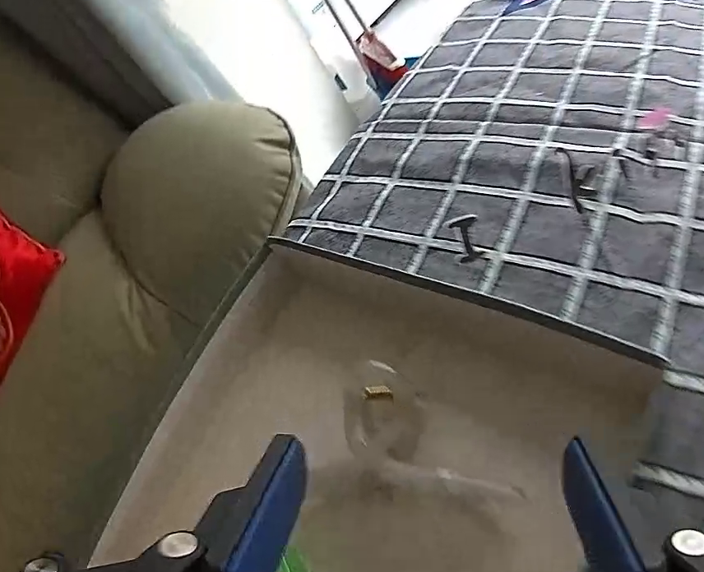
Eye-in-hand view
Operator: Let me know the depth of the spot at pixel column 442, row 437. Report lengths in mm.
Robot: 200
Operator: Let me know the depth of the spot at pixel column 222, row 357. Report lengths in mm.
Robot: 266
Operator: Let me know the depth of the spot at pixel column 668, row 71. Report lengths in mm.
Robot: 255
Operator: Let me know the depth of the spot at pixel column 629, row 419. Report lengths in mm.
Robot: 164
